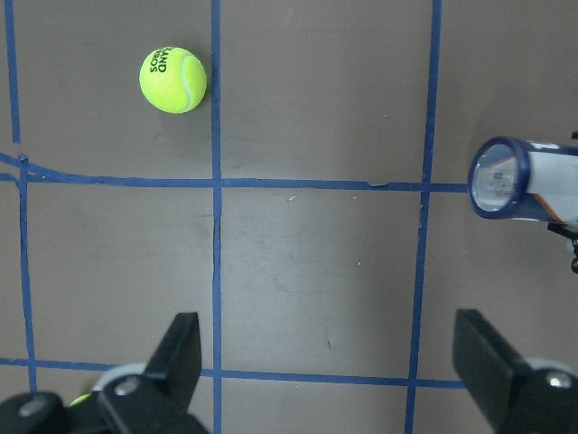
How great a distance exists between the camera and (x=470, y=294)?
1.612 feet

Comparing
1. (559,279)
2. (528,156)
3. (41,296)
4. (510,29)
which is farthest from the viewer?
(41,296)

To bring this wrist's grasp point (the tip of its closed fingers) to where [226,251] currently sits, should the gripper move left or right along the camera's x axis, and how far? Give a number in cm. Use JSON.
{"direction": "left", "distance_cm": 9.4}

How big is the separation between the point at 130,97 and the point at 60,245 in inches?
7.75

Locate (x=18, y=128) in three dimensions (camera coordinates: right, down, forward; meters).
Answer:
(-0.322, -0.100, 0.488)

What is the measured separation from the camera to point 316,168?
0.478 meters

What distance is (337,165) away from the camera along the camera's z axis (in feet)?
1.564

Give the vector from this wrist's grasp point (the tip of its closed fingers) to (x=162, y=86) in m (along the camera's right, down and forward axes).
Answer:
(-0.143, -0.165, 0.254)

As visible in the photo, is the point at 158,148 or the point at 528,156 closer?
the point at 528,156

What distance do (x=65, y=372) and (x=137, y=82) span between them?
0.370 meters

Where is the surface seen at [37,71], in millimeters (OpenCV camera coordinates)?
(-294, -163, 478)

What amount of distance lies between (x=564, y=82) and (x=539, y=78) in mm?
27

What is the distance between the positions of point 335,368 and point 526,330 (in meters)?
0.228

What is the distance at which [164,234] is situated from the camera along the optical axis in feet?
1.635

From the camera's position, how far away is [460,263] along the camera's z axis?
0.487 meters

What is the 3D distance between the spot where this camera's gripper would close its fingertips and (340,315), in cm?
35.5

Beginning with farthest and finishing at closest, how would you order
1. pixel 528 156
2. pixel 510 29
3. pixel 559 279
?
pixel 559 279, pixel 510 29, pixel 528 156

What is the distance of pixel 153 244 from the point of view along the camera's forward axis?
0.501 meters

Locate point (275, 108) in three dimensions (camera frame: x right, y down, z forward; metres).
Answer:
(-0.024, -0.119, 0.471)

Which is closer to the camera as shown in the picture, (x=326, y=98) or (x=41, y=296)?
(x=326, y=98)

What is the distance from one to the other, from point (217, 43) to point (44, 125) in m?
0.221

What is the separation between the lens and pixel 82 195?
49.6 cm

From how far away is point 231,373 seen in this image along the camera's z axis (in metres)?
0.520

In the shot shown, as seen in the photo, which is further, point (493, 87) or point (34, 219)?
point (34, 219)

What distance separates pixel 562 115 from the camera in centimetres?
45.7

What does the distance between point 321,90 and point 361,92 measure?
0.044 metres

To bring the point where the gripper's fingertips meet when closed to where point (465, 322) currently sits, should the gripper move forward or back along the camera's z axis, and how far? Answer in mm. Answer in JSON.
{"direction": "back", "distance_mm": 25}
